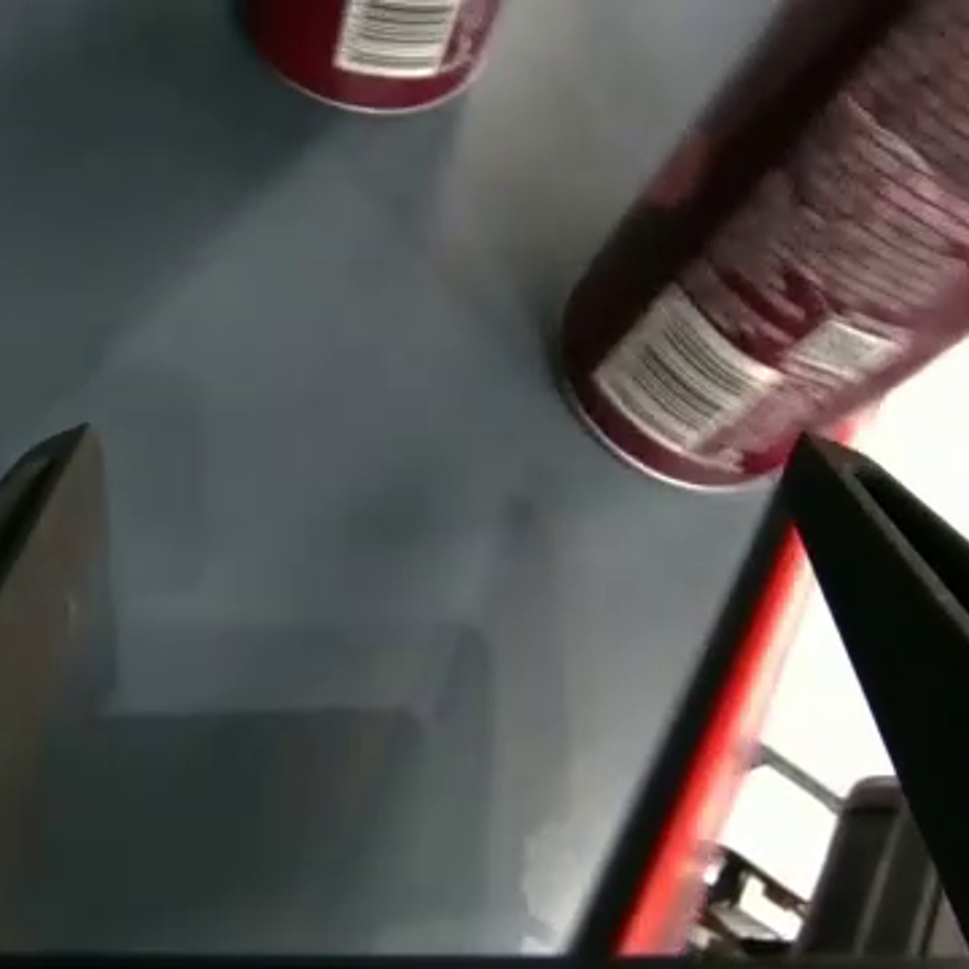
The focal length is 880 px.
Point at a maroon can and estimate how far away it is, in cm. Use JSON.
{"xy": [380, 55], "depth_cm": 20.1}
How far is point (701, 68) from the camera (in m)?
0.244
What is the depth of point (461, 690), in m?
0.163
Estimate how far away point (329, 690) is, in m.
0.159
